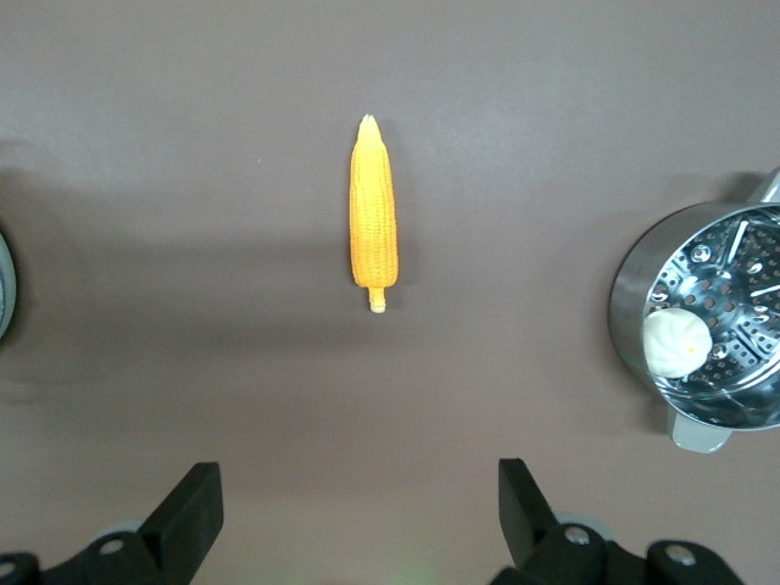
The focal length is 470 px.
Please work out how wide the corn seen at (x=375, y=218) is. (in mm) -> approximately 48 mm
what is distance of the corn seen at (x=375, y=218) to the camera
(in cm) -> approximately 48.6 cm
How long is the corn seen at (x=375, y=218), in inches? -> approximately 8.2 in
